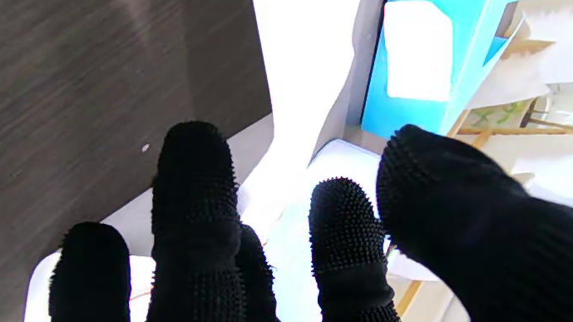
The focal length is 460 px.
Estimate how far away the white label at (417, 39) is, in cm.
27.9
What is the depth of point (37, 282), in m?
0.134
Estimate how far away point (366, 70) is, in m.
0.308
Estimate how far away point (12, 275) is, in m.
0.125
